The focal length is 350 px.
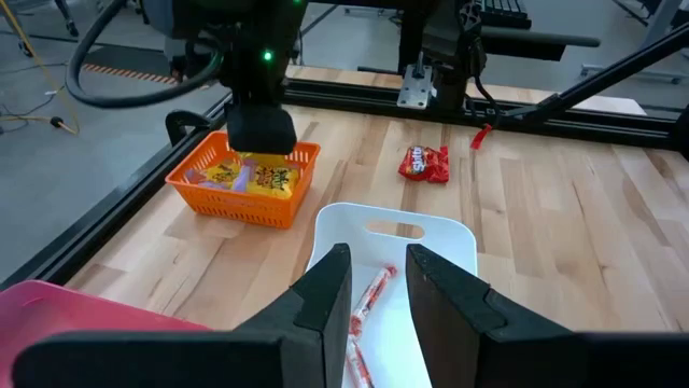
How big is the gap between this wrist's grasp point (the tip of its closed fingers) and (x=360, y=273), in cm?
25.3

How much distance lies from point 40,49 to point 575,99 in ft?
14.17

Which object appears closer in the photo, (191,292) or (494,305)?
(494,305)

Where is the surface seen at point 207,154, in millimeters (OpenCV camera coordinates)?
(-181, -55, 450)

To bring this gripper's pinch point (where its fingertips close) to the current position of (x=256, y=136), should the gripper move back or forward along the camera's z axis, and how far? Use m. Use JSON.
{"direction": "forward", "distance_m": 0.201}

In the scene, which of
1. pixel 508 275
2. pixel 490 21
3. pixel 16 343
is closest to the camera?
pixel 16 343

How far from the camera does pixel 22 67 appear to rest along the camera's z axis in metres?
2.88

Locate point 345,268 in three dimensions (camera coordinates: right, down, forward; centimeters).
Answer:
(-0.1, 1.8, 8.6)

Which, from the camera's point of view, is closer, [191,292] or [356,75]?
[191,292]

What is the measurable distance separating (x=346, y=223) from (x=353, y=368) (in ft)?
0.41

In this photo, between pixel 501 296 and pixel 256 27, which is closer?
pixel 501 296

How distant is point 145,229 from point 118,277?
0.224ft

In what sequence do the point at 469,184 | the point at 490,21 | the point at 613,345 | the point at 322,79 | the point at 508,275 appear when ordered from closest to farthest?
the point at 613,345
the point at 508,275
the point at 469,184
the point at 322,79
the point at 490,21

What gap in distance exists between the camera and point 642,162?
51.4 cm

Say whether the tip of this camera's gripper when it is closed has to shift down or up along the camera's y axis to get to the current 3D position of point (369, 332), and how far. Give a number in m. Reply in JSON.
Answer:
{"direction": "down", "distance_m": 0.101}

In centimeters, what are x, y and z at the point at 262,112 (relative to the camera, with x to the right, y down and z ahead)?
(-8.0, -7.9, 32.6)

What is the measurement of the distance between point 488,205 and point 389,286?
0.19 metres

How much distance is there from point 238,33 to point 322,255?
0.674 feet

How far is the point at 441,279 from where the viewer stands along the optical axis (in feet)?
0.26

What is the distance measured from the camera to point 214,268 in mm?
366

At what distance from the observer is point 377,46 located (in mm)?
3203

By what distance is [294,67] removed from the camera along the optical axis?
0.74 meters

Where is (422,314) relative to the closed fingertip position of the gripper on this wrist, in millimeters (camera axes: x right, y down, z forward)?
(9, 11, -22)

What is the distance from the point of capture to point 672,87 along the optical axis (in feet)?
9.06

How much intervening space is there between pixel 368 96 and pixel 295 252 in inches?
14.42

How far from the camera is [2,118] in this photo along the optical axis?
2.26 m

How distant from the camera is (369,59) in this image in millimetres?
2957
